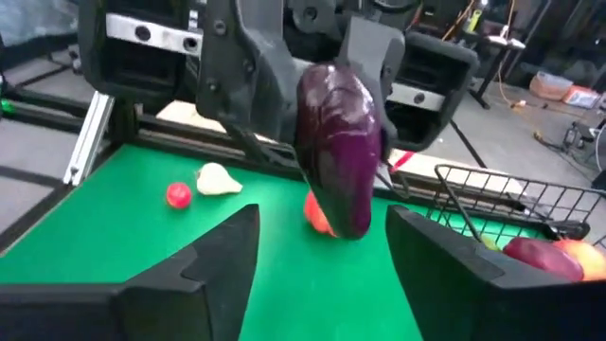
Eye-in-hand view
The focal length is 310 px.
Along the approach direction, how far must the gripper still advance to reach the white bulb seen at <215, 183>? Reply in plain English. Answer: The axial distance from the jaws to the white bulb seen at <215, 183> is 0.290m.
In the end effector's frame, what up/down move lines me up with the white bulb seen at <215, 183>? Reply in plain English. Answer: The gripper's vertical error to the white bulb seen at <215, 183>, expressed in its own frame, is 0.111m down.
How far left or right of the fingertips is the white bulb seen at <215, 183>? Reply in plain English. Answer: Measured sideways from the fingers, the position of the white bulb seen at <215, 183> is 0.128m left.
